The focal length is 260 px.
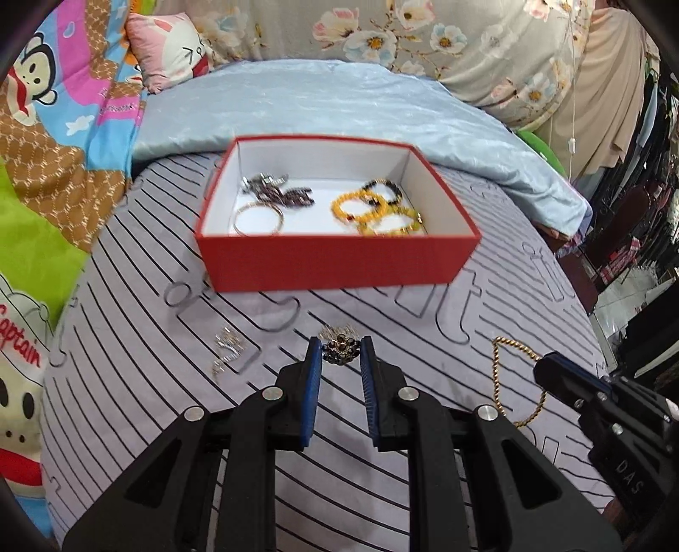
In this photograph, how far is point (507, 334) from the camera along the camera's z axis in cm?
22.1

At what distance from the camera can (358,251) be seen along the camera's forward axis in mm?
189

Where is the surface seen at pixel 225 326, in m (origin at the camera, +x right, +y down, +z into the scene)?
(-0.091, 0.040, 0.191)

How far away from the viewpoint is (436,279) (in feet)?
0.782

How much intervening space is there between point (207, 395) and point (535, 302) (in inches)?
13.83

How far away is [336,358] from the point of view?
124 mm

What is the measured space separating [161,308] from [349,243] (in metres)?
0.169

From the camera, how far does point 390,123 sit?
437 millimetres

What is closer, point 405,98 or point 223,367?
point 223,367

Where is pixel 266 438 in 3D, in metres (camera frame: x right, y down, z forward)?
(-0.020, 0.045, 0.060)

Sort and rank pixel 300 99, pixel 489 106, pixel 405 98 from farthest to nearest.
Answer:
pixel 489 106
pixel 405 98
pixel 300 99

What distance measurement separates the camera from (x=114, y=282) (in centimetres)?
18.8

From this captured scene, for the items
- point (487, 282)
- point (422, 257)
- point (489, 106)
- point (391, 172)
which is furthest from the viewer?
point (489, 106)

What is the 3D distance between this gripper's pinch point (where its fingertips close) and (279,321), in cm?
8.6

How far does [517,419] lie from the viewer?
16.7 centimetres

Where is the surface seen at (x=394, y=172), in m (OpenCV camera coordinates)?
(0.076, -0.145, 0.340)

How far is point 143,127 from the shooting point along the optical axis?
0.338 m

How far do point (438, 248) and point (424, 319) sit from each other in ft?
0.213

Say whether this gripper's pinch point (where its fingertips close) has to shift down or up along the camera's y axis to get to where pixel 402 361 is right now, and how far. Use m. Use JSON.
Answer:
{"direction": "down", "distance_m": 0.033}

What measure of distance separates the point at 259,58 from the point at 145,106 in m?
0.602

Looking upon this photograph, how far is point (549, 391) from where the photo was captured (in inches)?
4.06

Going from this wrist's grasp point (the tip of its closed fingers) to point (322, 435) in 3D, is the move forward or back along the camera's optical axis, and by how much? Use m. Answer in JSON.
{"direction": "forward", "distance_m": 0.023}

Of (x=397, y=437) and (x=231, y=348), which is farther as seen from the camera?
(x=231, y=348)

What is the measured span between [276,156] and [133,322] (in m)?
0.247

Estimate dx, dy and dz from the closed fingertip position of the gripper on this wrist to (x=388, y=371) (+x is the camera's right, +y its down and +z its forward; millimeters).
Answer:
(19, 1, -38)

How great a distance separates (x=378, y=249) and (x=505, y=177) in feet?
1.500
